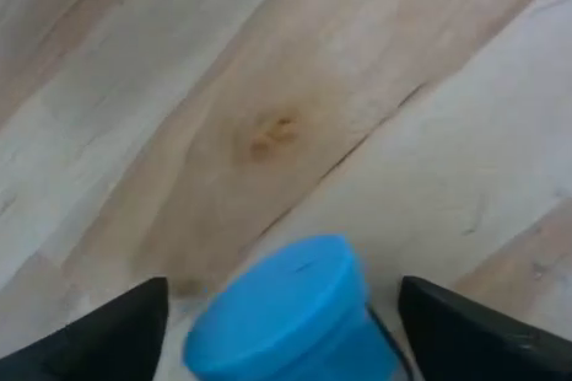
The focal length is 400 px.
What is the lateral distance, with direction, from the gripper tips to the round blue cap at pixel (x=278, y=320)? Roughly is fine. Answer in a sentence.
I'd say 4 mm left.
How far back from the lens is the round blue cap at pixel (x=278, y=320)? Roughly is fine. Tell me briefly.
84 mm, roughly.
